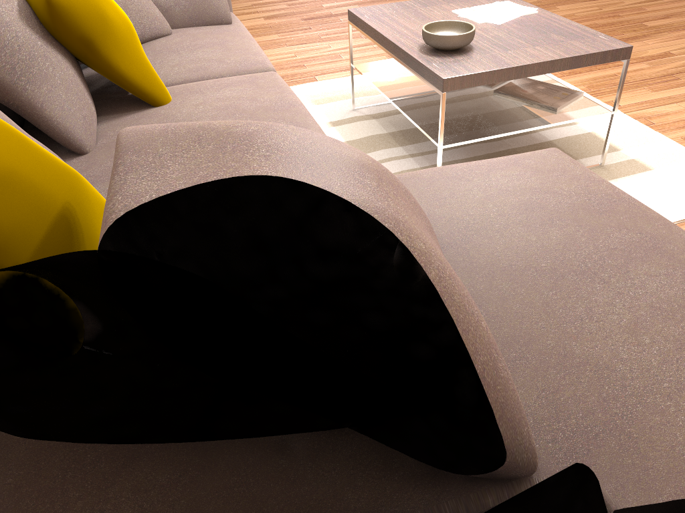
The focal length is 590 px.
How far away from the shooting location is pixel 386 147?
9.87 ft

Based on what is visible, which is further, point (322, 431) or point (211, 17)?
point (211, 17)

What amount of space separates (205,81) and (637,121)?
2234 mm

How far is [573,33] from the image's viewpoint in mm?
2584

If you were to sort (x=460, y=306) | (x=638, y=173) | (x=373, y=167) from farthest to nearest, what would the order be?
1. (x=638, y=173)
2. (x=373, y=167)
3. (x=460, y=306)

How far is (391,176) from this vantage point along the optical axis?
1178mm

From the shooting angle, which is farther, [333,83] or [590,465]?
[333,83]

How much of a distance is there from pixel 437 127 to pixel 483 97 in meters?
0.40

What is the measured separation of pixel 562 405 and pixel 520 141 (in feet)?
7.34

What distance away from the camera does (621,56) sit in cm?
243

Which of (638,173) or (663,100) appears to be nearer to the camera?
(638,173)

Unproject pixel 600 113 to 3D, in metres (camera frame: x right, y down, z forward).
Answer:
(1.13, -0.63, 2.60)

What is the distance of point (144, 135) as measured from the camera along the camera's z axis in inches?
43.9

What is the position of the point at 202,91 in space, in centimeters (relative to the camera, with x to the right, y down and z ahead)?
(-52, -61, 221)

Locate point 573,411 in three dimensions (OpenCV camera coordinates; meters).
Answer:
(0.38, 0.26, 0.99)

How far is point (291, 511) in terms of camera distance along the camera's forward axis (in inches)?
34.4

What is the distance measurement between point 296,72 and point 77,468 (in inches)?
134

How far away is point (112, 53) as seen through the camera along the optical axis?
1974mm

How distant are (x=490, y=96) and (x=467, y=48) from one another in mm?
377

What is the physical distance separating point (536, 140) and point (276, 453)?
8.17ft

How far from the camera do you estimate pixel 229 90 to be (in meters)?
2.21

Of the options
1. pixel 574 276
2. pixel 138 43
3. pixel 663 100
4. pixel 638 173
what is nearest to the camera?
pixel 574 276

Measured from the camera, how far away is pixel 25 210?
3.53 feet
